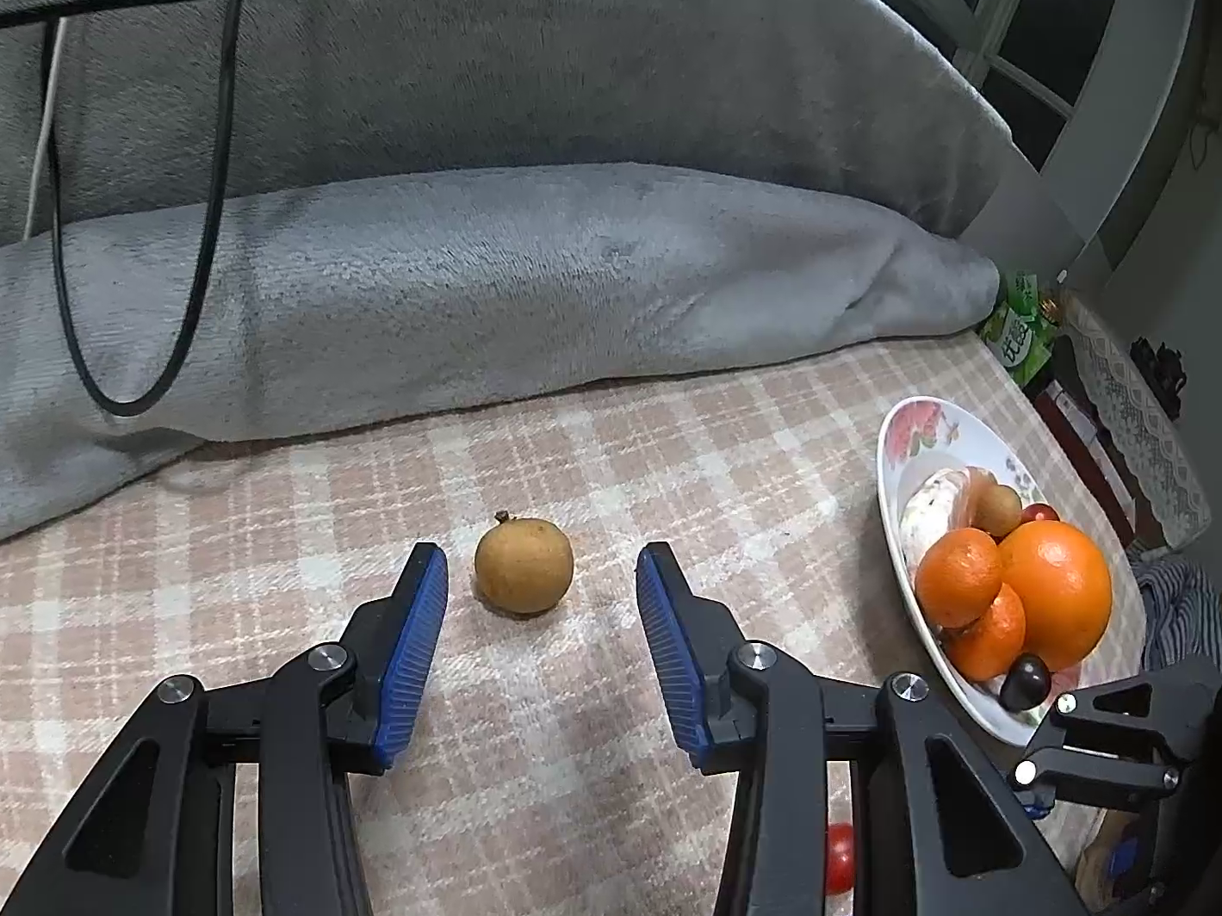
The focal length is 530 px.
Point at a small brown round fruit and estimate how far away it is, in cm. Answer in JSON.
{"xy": [521, 556], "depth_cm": 13.2}
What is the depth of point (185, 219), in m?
0.12
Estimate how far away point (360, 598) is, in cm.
13.7
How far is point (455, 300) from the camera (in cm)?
15.3
